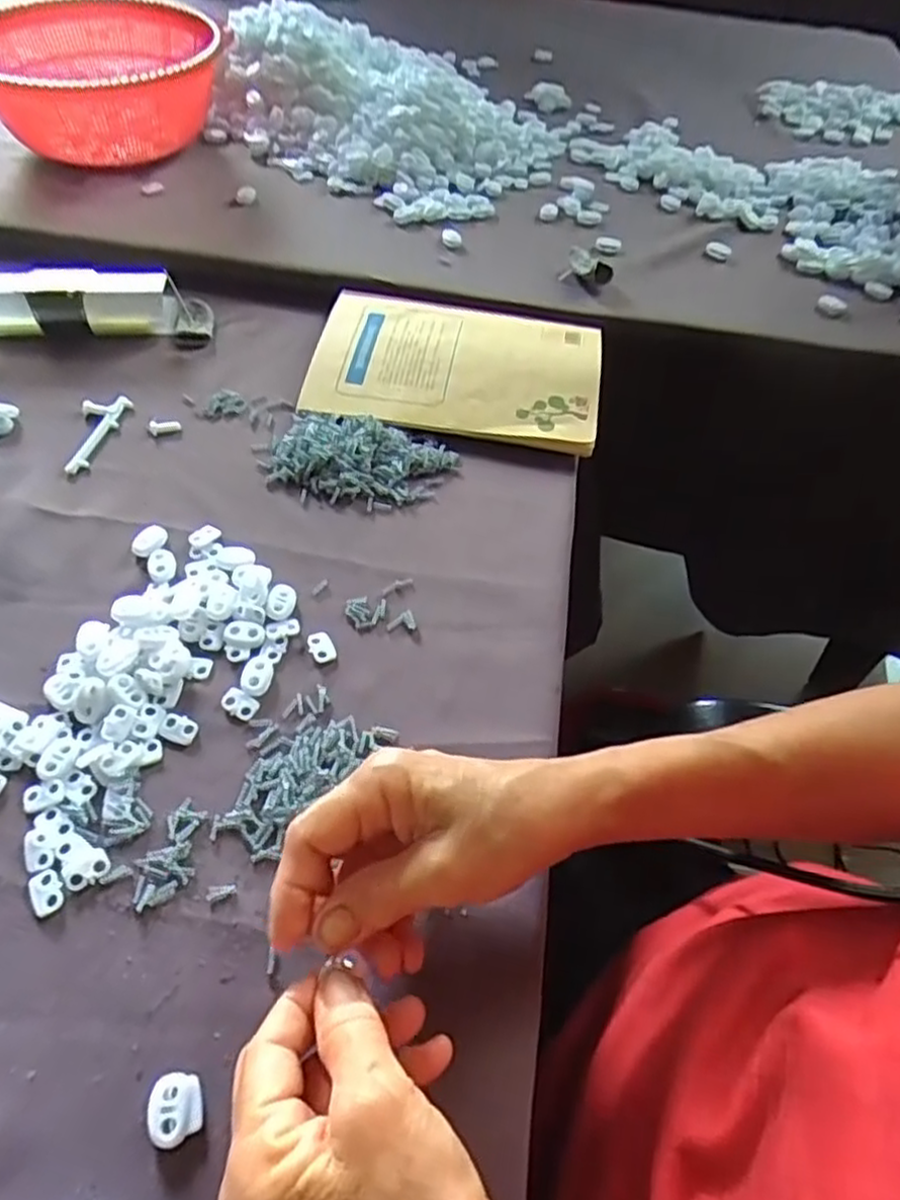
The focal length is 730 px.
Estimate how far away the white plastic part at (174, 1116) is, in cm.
27.5
